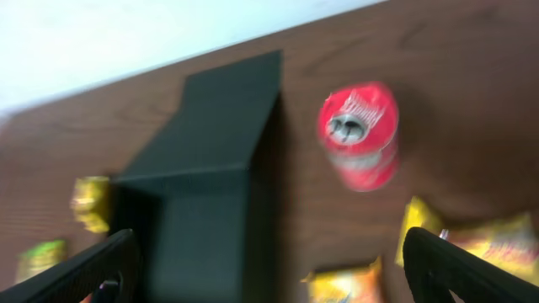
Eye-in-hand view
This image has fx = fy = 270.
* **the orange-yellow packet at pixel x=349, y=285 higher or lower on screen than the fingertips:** Lower
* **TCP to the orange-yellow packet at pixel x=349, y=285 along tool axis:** 107 millimeters
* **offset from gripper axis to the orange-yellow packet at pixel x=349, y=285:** Right: 76 millimeters, down: 149 millimeters
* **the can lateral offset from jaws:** Right: 77 millimeters
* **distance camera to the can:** 234 millimeters
